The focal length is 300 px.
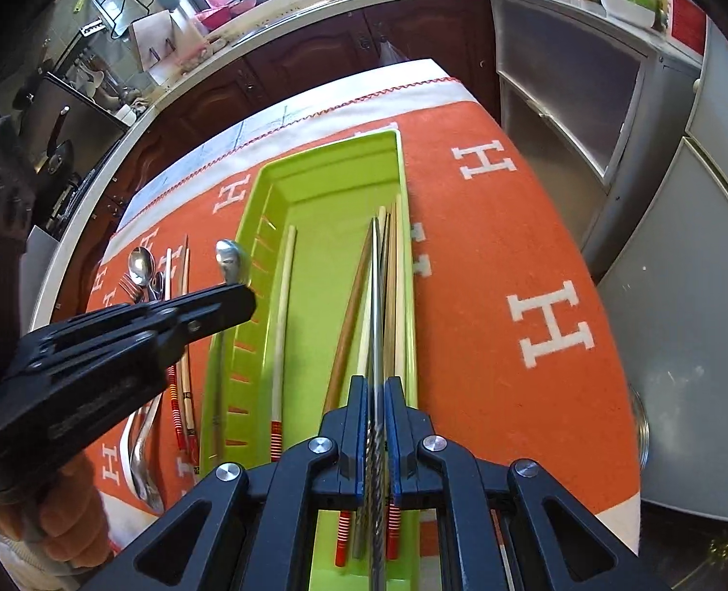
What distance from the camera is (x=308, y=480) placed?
6.3cm

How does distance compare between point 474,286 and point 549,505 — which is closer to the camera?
point 549,505

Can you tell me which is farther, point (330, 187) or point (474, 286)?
point (330, 187)

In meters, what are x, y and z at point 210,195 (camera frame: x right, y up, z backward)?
(-0.235, 0.154, -0.392)

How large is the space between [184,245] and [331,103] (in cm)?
31.5

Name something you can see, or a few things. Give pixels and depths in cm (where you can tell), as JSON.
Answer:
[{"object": "spoon bowl", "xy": [229, 263]}, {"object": "twisted metal chopstick", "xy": [375, 296]}, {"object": "lime green tray", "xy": [331, 149], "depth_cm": 25.2}]

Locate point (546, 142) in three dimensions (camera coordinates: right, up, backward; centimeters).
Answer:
(57.8, 50.5, -73.0)

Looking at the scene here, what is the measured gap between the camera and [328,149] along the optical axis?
25.2 cm

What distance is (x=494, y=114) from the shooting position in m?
1.053

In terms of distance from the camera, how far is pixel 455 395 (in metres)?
0.173

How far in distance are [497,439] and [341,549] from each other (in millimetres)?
122

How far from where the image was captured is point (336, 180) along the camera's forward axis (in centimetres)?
27.6

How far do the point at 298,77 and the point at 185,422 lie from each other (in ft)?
3.797

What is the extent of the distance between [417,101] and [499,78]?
0.964 meters

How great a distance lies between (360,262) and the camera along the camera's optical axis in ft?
0.766

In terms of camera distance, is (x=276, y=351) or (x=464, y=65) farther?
(x=464, y=65)

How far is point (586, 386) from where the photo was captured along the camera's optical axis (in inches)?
5.68

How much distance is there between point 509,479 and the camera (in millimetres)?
61
